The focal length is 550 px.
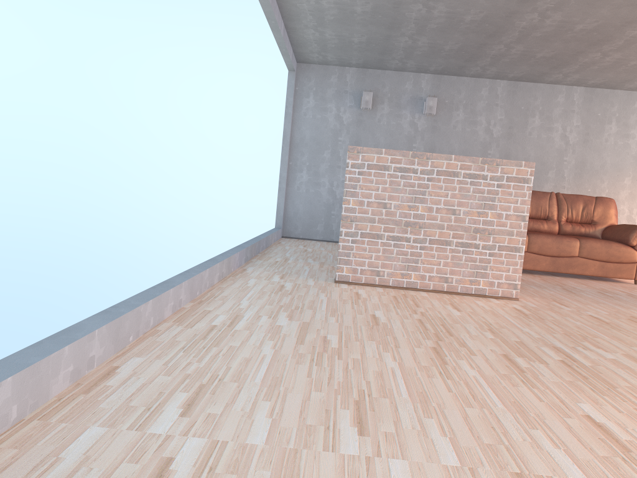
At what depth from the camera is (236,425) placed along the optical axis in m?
1.57

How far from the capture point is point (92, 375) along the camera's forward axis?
6.07 ft

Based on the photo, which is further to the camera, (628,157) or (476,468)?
(628,157)

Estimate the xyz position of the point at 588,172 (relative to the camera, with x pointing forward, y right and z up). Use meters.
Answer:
(7.70, 3.76, 0.92)

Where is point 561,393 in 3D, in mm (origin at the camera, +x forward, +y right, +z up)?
(2111, 929, -591)

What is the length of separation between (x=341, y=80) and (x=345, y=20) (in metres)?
2.04

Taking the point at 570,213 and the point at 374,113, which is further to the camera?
the point at 374,113

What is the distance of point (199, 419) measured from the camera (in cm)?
158

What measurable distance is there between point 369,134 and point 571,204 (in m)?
2.79

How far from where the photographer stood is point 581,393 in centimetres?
214

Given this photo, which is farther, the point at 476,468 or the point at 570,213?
the point at 570,213

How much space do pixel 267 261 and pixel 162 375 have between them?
330cm

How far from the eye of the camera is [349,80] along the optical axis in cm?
773

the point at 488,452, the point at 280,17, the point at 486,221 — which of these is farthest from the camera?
the point at 280,17

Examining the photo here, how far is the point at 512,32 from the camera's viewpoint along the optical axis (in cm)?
556

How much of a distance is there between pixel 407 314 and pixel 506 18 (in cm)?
338

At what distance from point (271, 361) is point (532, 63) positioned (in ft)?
19.2

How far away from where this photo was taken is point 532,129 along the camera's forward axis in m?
7.68

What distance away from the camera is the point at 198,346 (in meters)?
2.29

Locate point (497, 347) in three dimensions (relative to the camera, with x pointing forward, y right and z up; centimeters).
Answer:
(273, 89, -54)

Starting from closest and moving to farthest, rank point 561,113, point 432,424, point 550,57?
point 432,424 → point 550,57 → point 561,113

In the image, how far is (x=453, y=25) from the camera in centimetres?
554

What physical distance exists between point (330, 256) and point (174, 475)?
192 inches
